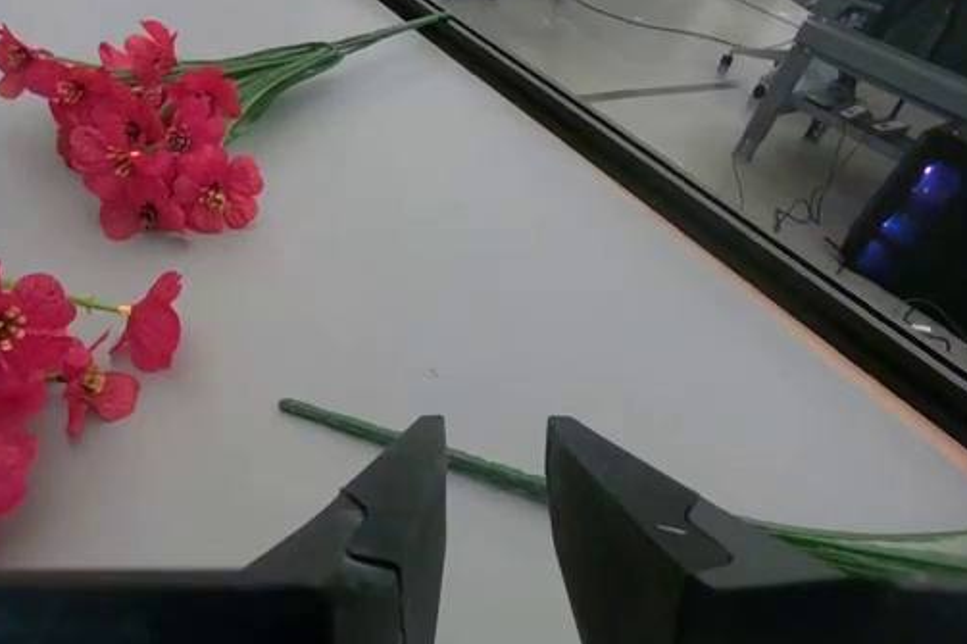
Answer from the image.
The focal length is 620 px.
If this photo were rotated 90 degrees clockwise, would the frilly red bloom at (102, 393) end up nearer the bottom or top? Top
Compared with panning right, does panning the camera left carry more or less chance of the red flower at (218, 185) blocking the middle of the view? More
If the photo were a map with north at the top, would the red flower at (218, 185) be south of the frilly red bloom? No
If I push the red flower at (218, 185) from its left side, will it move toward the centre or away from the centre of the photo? Toward the centre
